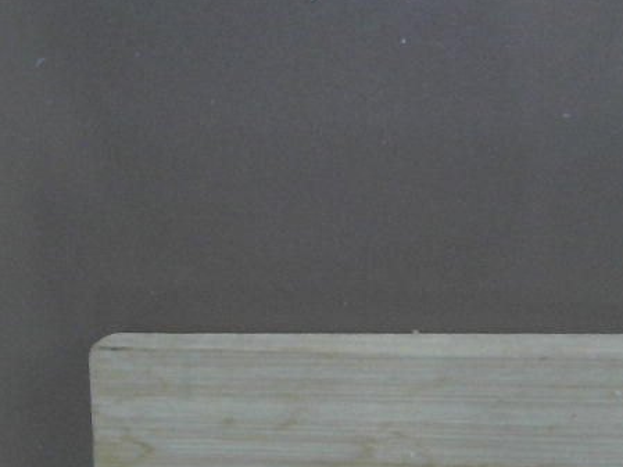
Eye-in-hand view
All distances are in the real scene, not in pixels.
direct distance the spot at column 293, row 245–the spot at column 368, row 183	3.3 centimeters
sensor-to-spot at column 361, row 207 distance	21.6 centimeters
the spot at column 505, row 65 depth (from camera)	20.9 centimeters
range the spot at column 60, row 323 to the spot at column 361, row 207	11.3 centimeters
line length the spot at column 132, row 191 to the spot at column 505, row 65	13.2 centimeters
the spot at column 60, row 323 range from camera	22.6 centimeters
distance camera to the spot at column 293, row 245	21.8 centimeters
